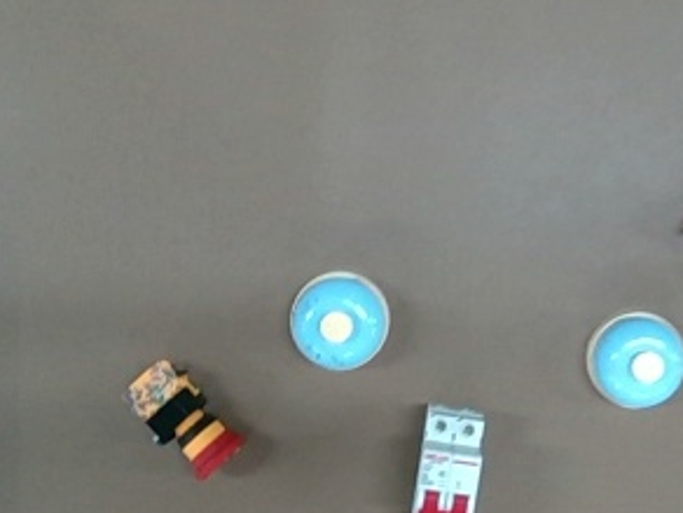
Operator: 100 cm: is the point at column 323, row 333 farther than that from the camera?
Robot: Nope
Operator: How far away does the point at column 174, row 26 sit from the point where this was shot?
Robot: 61.1 cm
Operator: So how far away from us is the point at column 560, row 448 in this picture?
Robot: 59.8 cm
